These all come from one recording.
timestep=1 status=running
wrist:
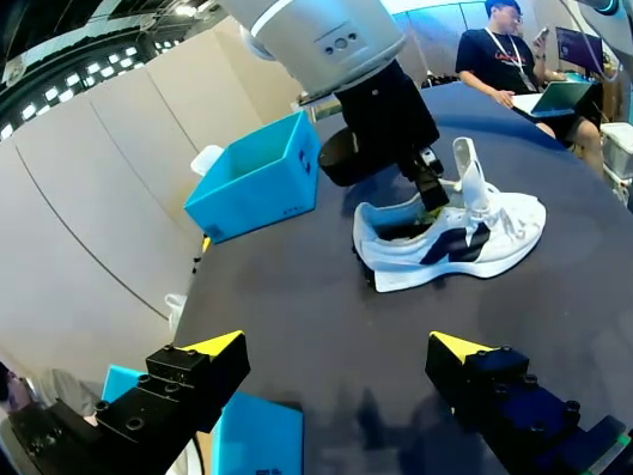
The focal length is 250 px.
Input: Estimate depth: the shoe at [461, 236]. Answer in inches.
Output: 10.6
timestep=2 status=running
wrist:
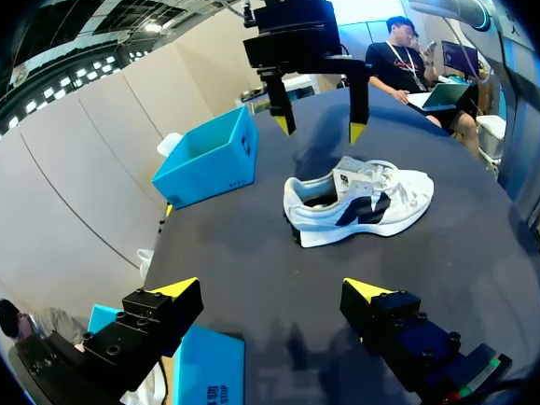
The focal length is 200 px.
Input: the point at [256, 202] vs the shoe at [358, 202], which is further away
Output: point at [256, 202]
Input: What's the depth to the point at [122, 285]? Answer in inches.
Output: 45.5
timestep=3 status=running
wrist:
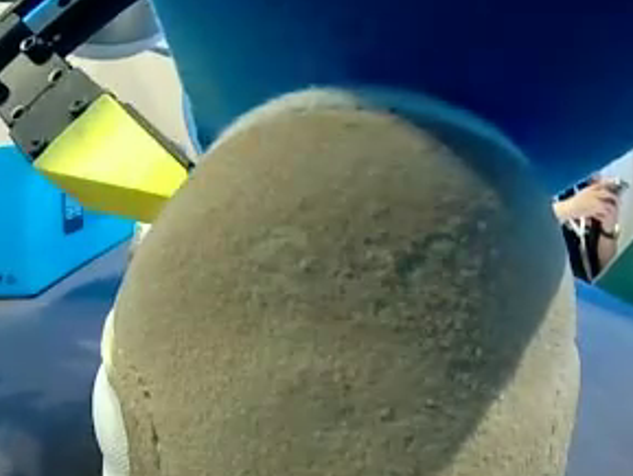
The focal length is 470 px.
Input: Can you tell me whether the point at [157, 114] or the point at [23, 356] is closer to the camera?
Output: point at [23, 356]
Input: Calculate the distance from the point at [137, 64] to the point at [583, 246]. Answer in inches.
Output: 96.0
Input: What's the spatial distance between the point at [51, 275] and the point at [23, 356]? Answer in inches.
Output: 6.8
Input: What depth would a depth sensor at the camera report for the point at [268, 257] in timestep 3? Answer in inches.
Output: 2.0
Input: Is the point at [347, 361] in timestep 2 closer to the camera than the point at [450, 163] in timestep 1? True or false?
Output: True
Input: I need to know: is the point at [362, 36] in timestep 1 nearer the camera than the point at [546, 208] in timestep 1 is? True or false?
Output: True
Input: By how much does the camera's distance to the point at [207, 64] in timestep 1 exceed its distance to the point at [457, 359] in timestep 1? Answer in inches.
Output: 76.6
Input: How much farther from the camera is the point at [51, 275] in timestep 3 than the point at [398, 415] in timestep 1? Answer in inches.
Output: 7.1
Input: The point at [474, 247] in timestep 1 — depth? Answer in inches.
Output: 10.7
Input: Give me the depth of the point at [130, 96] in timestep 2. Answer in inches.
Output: 67.8
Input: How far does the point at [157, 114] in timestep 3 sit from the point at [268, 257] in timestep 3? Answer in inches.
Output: 106.4
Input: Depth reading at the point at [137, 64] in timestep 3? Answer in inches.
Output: 96.7
